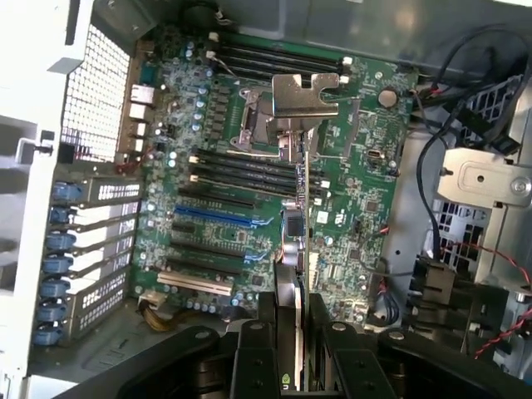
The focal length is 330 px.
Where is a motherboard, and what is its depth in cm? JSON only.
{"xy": [219, 183], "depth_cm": 36.7}
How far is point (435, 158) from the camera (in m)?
0.367
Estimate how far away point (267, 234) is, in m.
0.378
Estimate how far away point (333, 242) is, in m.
0.375
